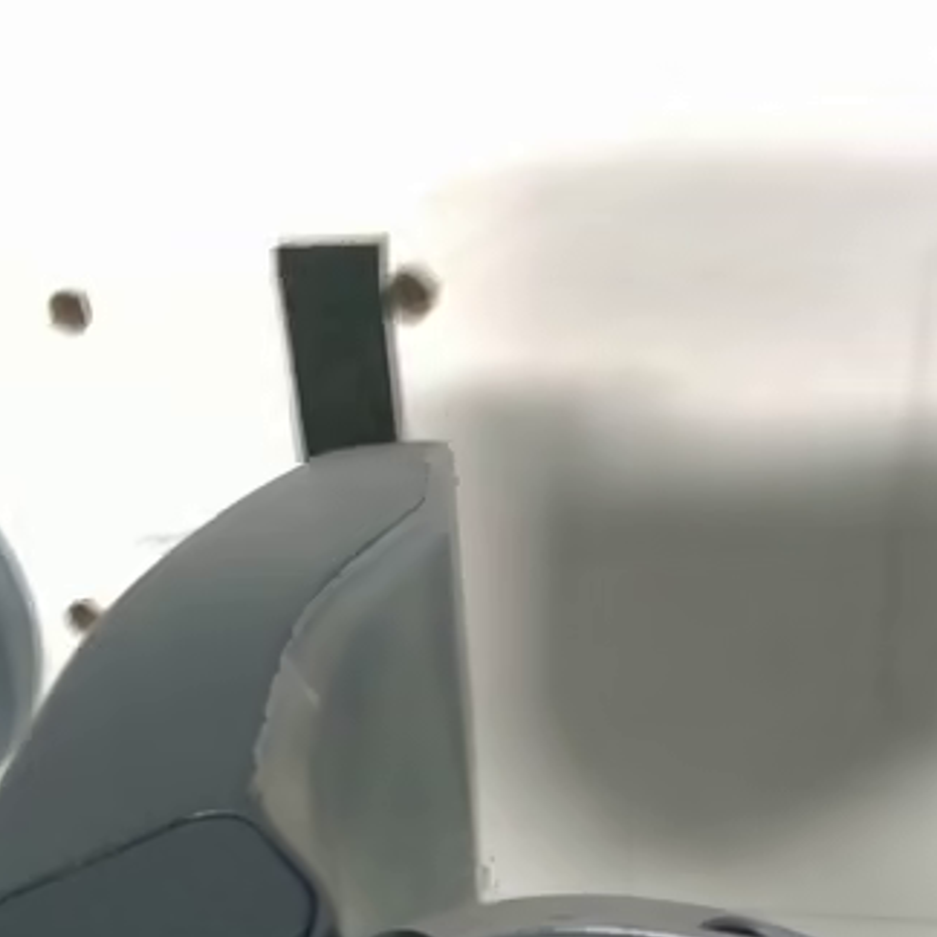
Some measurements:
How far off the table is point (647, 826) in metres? Its height is 0.000 meters.
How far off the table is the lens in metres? It's 0.196 meters up.
